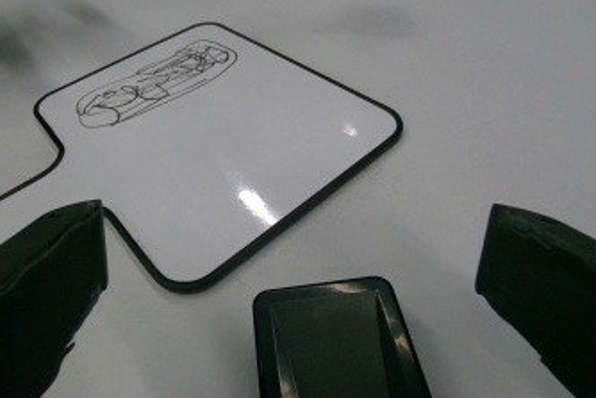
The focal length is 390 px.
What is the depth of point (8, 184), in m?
0.227
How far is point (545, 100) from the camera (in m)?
0.222
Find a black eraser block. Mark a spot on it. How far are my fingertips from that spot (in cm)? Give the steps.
Where the fingertips would meet: pixel (281, 206), depth ≈ 11.2 cm
Black eraser block: pixel (332, 339), depth ≈ 12.0 cm
Forward = object depth - fingertip depth = 12.0 - 11.2 = 0.8 cm
Right of the fingertips ≈ 1.6 cm
Down from the fingertips ≈ 4.2 cm
Straight-line distance = √(forward² + right² + down²) = √(0.8² + 1.6² + 4.2²) = 4.6 cm
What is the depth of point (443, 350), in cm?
13.9
